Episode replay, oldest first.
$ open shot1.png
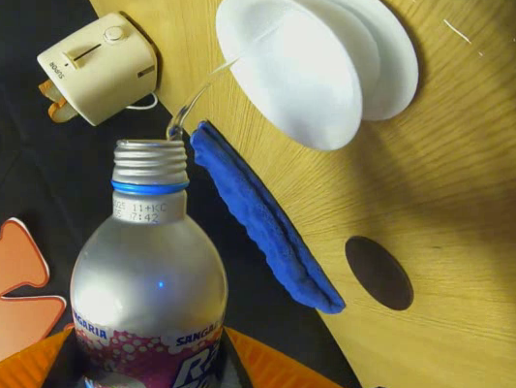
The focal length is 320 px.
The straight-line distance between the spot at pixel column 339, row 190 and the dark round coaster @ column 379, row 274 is 96 millimetres.
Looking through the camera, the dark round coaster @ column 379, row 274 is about 267 millimetres away.
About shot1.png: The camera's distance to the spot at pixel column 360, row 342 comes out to 450 millimetres.
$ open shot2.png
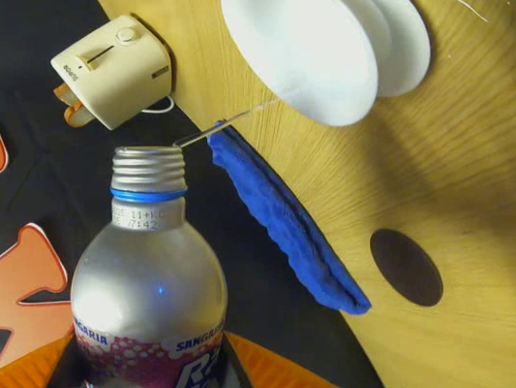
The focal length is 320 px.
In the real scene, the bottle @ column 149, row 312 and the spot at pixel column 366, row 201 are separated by 218 millimetres, point to point.
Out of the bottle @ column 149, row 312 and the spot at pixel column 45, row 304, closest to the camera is the bottle @ column 149, row 312.
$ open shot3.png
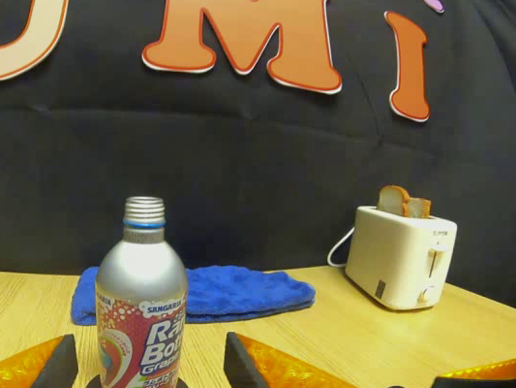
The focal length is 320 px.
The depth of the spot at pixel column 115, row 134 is 422 millimetres.
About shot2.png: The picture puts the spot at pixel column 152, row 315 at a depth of 83 millimetres.
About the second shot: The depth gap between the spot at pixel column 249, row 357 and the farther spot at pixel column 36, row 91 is 345 millimetres.
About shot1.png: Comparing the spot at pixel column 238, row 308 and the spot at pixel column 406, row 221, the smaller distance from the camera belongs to the spot at pixel column 406, row 221.
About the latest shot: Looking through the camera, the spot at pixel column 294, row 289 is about 439 millimetres away.
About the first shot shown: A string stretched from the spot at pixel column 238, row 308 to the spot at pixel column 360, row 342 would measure 238 millimetres.
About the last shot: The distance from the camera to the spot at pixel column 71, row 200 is 412 millimetres.
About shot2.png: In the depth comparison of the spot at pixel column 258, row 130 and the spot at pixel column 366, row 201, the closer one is the spot at pixel column 366, row 201.
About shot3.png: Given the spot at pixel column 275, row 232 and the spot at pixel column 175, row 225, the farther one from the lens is the spot at pixel column 275, row 232.
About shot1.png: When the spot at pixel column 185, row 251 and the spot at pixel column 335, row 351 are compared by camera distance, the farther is the spot at pixel column 335, row 351.
